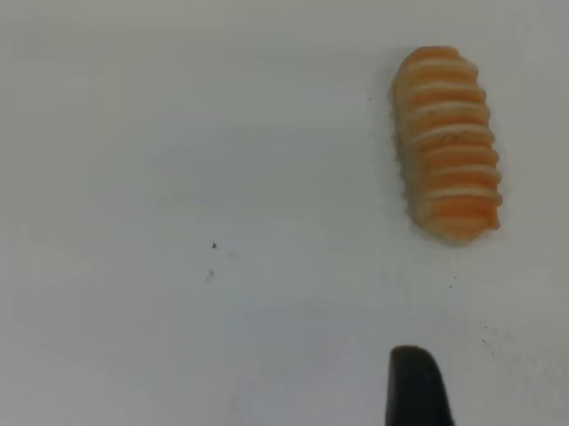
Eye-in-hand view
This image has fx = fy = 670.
[request] What distance is the bread at 449,142 from the camera at? (Unit: millimetres) Digits only.
[reply] 454
[request] Please estimate how far the spot at pixel 157,82 lies from the spot at pixel 334,155. (Unit: millimetres) Digits only.
[reply] 147
[request] What's the depth to the spot at pixel 514,93? (Unit: millimetres) Digits only.
[reply] 515
[request] Give me the depth of the spot at pixel 126,36. (Unit: millimetres) Digits only.
[reply] 537
[request] How far does the spot at pixel 157,82 lie from the point of view of this shot? (Unit: millimetres) Digits only.
[reply] 521
